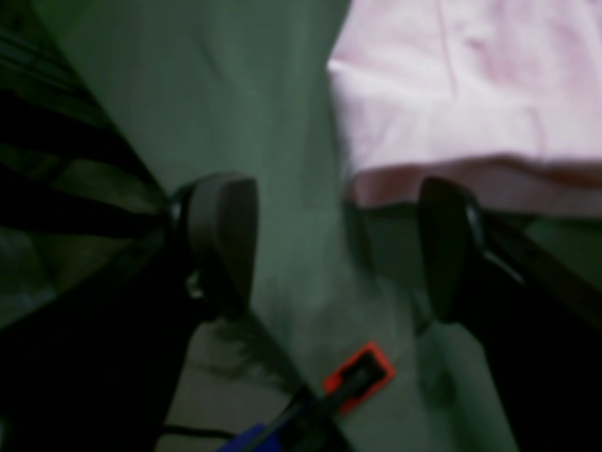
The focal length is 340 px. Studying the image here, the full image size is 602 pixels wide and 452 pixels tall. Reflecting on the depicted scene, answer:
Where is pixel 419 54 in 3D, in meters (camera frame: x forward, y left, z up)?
(0.154, -0.055, 0.079)

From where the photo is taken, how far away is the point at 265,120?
19.5 cm

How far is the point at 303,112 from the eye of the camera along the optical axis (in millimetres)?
185

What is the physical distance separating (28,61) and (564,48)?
0.839 meters

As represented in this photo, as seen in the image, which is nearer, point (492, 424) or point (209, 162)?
point (492, 424)

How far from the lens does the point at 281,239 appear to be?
183 mm

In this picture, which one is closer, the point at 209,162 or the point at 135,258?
the point at 135,258

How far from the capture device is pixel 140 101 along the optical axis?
0.240m

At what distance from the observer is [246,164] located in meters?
0.199

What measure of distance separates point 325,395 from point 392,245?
7.7 cm

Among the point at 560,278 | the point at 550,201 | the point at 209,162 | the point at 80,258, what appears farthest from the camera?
the point at 80,258

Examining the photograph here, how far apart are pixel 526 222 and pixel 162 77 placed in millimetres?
228

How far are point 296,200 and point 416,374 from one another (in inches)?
3.97

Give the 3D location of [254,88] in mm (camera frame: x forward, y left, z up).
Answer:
(199, 26, 78)

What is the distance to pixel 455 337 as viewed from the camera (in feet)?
0.458

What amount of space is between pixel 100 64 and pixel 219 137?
0.418ft

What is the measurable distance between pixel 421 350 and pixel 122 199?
1.341m

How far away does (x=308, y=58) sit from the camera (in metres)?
0.184

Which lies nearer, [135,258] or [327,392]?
[135,258]

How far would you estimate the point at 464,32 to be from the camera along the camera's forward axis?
0.149 meters

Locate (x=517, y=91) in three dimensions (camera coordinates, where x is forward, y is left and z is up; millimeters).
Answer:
(137, -92, 57)

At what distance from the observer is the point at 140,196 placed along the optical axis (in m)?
1.264

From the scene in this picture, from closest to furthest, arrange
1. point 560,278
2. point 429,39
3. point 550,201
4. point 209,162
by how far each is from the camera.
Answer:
point 560,278 < point 550,201 < point 429,39 < point 209,162
